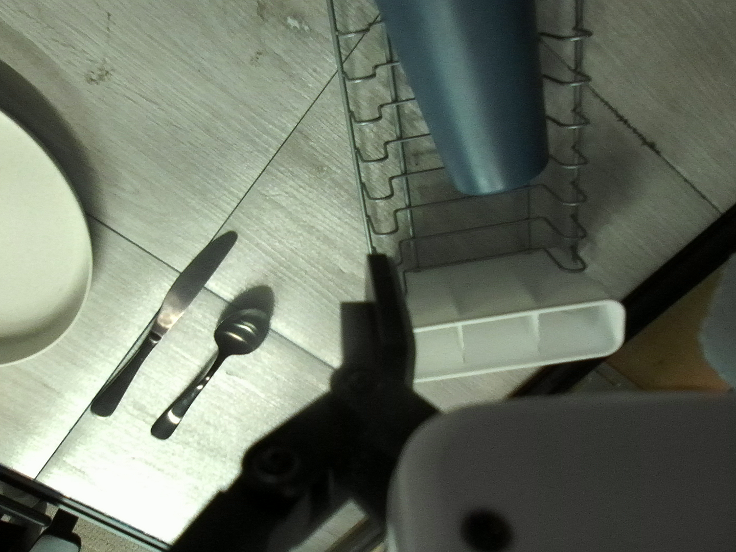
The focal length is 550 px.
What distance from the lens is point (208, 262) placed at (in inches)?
17.58

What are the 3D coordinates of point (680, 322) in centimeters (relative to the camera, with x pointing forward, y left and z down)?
(50.3, -27.2, 4.0)

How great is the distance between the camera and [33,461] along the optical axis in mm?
536

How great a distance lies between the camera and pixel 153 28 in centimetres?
36.3

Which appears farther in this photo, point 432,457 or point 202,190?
point 202,190

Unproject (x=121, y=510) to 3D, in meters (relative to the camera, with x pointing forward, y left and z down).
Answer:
(0.575, 0.264, 0.252)

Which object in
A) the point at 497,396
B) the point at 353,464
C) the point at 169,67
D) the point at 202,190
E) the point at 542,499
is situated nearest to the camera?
the point at 542,499

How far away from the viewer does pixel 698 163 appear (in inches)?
17.11

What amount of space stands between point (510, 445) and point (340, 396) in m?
0.037

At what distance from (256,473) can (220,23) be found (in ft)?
1.143

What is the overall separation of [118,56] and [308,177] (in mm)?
156

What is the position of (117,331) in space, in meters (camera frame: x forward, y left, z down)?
(0.473, 0.221, 0.050)

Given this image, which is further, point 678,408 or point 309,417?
point 309,417

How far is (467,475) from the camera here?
0.075 m

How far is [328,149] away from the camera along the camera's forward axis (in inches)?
16.16

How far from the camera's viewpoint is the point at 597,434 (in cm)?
8.0

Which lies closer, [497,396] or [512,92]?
[512,92]

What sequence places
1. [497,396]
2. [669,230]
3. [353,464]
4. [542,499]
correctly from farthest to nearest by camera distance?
[497,396] > [669,230] > [353,464] > [542,499]

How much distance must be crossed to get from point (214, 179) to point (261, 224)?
50mm

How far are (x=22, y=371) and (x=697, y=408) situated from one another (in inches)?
21.55

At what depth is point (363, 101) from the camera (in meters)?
0.395

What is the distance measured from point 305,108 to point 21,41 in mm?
199

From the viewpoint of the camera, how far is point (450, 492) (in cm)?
7.3
